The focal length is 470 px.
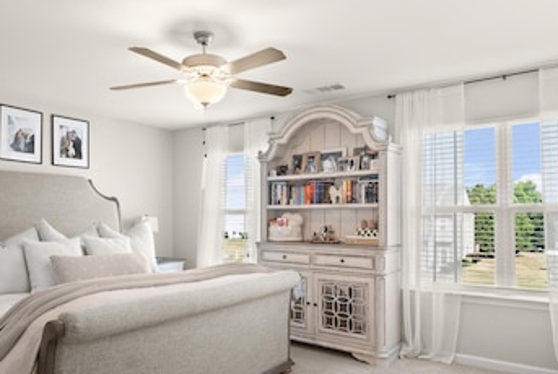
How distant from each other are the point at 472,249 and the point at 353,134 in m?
1.44

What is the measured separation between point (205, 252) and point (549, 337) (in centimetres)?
350

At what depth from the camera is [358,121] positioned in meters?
4.31

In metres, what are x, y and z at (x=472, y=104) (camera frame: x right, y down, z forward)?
(1.63, -0.69, 4.28)

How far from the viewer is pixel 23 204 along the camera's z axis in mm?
4127

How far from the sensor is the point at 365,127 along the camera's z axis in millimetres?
4268

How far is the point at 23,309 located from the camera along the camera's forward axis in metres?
2.19

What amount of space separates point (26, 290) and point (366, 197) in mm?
3069

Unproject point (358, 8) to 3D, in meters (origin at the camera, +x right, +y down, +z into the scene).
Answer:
(0.44, -1.01, 2.83)

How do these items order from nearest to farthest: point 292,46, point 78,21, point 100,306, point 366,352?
point 100,306
point 78,21
point 292,46
point 366,352

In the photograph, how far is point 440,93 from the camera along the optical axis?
4364 millimetres

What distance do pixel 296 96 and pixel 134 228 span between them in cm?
221

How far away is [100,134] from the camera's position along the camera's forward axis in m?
5.22

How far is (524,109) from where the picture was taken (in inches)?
160

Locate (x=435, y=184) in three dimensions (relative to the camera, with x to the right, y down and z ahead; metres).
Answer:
(1.36, -0.01, 4.34)

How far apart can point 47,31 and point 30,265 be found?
5.79ft

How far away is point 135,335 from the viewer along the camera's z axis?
2.33 m

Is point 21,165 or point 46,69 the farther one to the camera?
point 21,165

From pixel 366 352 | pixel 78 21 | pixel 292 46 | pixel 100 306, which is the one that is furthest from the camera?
pixel 366 352

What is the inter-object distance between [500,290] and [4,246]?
4.10 meters

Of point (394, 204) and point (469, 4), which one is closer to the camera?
point (469, 4)

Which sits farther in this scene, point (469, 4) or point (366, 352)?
point (366, 352)

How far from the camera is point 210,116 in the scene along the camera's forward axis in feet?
18.0
